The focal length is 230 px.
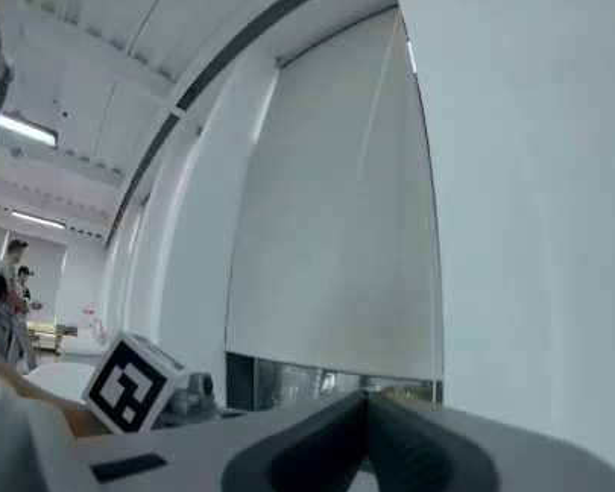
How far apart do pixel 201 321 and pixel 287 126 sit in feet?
2.571

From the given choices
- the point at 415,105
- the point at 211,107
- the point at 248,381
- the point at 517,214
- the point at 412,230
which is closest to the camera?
the point at 517,214

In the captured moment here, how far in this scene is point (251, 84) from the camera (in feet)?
3.506

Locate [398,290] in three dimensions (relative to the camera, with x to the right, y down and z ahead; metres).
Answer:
(0.183, 0.090, 0.431)

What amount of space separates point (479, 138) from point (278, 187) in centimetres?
68.2

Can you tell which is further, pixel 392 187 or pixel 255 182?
pixel 255 182

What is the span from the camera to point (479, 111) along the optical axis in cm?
19.6

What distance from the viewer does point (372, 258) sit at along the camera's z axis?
49.2cm

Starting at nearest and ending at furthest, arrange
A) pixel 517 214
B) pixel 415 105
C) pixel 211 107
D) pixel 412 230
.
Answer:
pixel 517 214
pixel 412 230
pixel 415 105
pixel 211 107

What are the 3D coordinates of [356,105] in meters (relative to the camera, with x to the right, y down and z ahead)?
(0.135, -0.461, 0.692)

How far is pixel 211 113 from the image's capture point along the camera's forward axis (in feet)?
3.145

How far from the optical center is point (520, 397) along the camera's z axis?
0.322ft

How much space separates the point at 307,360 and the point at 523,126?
23.84 inches

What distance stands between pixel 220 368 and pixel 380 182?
2.604ft

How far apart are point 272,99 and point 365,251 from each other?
1.007 m

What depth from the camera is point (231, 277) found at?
85.4cm

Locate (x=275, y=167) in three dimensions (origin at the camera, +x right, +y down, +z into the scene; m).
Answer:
(-0.122, -0.287, 0.861)

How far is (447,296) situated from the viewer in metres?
0.165

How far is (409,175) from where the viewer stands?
1.609 feet

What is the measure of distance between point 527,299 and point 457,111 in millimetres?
223

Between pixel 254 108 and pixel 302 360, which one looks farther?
pixel 254 108

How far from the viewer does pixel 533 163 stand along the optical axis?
14.5cm

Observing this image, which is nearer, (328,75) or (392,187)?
(392,187)
